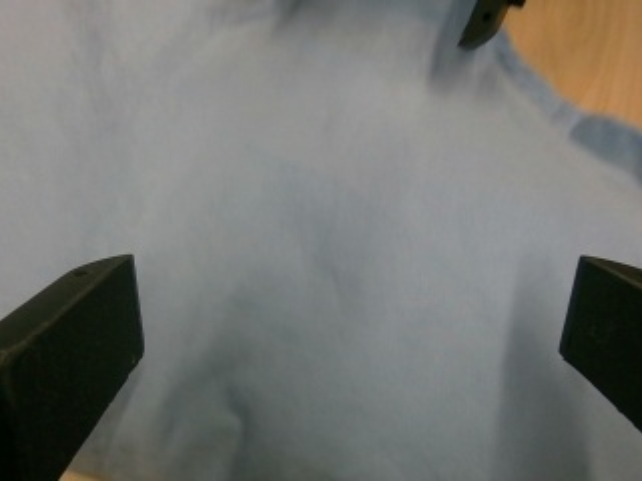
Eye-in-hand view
How far from the camera would you say the spot at (612, 427) is? Tell me briefly. 0.130 m.
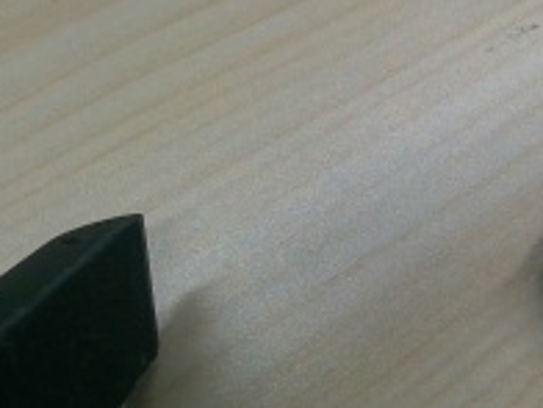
How far from the camera would you say the spot at (416, 151) is? Tell me briefly. 0.112 m.
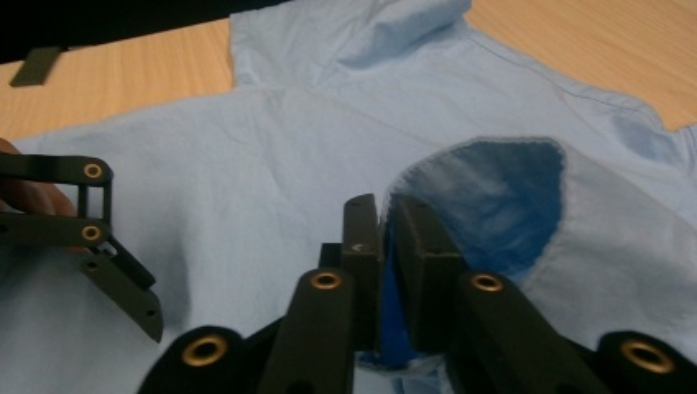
How far from the camera would you say the spot at (676, 192) is? Tell me briefly. 0.186 m.
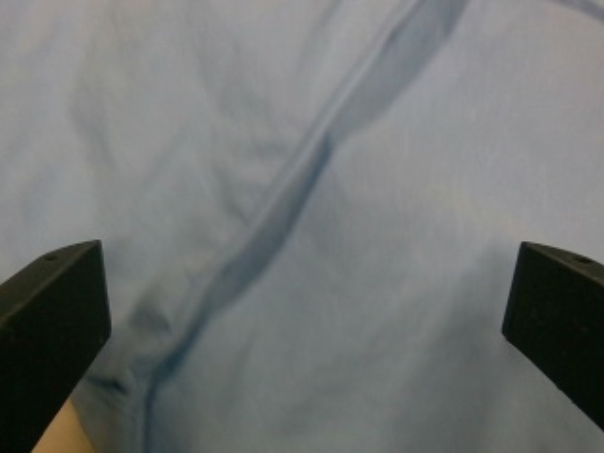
How far from the camera would you say the spot at (19, 219) is? Tell me briefly. 0.129 m.
